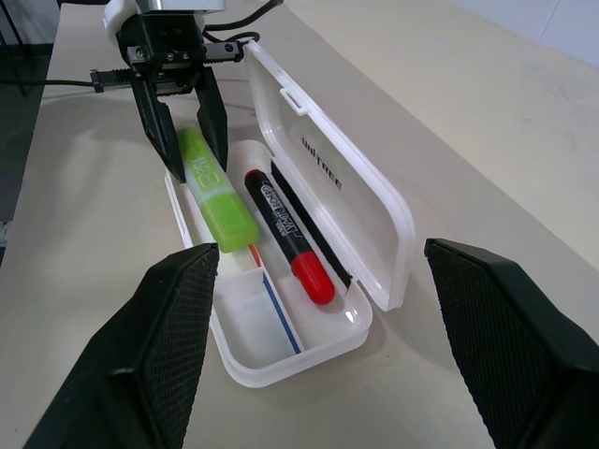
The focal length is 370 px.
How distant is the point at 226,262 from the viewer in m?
0.254

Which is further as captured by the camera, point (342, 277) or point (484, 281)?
point (342, 277)

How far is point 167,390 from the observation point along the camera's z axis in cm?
6.5

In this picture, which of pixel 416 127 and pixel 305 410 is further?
pixel 416 127

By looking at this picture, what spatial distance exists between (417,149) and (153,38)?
26.0 cm

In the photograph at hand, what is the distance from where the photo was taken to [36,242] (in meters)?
0.250

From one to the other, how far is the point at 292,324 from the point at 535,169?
30.0cm

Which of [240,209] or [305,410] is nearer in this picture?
[305,410]

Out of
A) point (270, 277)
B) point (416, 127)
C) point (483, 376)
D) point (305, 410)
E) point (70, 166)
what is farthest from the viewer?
point (416, 127)

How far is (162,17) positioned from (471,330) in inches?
9.41

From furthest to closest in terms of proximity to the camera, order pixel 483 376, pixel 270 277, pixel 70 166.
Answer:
pixel 70 166, pixel 270 277, pixel 483 376

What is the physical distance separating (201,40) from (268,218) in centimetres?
12.5

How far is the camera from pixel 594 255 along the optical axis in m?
0.280

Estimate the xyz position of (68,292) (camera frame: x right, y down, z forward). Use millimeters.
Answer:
(-139, 42, 227)

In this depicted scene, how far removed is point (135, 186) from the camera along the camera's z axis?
0.976 ft

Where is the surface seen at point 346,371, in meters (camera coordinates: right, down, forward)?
(0.030, 0.082, 0.204)

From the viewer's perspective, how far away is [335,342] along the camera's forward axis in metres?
0.199

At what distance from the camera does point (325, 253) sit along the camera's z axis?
247 millimetres

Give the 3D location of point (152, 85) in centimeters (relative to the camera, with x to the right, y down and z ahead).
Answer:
(-9.5, -9.3, 24.6)

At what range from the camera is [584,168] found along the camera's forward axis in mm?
366

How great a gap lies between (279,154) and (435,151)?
0.168 meters

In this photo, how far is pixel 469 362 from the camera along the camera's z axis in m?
0.078

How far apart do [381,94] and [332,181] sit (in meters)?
0.266
